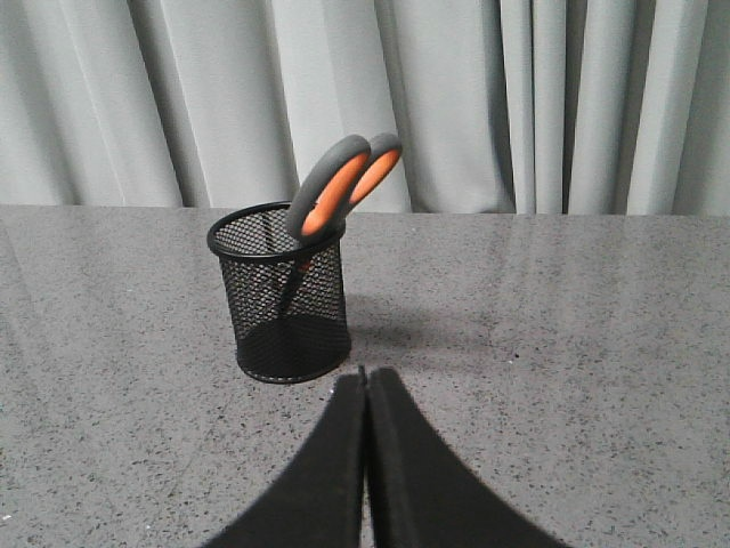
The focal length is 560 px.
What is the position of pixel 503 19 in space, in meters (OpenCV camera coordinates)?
(0.129, -0.233, 0.543)

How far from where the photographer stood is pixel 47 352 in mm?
420

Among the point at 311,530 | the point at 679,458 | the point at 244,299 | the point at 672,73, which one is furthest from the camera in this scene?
the point at 672,73

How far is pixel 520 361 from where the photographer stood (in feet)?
1.221

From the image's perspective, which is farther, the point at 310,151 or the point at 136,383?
the point at 310,151

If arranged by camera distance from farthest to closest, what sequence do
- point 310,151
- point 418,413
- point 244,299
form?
point 310,151 → point 244,299 → point 418,413

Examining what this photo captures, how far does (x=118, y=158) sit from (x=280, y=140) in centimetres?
19.6

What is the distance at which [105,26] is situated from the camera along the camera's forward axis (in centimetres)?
60.2

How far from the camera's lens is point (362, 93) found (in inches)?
22.98

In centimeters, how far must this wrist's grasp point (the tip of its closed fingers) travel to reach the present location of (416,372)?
25.7

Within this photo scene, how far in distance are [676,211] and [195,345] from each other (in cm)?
51.6

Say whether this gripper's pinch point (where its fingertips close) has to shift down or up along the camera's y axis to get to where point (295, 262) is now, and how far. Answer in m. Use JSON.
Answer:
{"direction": "up", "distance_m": 0.032}

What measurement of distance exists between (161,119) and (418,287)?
0.400 m

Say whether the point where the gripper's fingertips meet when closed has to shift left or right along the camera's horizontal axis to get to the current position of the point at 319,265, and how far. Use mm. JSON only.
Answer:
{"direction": "left", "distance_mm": 31}

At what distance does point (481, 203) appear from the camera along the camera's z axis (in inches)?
25.54

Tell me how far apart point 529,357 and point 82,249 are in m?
0.465

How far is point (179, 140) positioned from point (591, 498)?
1.926ft

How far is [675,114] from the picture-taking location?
1.774 ft

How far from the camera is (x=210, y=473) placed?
0.304m

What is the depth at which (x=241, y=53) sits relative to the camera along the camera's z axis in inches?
23.84

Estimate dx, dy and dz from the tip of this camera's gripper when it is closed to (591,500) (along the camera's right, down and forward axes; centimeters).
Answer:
(10.7, 8.3, 15.5)

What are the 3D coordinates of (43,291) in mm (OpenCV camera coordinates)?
(-294, 27, 509)

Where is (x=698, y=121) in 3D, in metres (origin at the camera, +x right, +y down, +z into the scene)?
(0.331, -0.141, 0.566)

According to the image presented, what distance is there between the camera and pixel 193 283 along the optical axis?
19.80 inches

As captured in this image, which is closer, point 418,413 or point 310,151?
point 418,413

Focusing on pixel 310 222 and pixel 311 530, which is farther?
pixel 310 222

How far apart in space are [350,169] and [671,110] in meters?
0.402
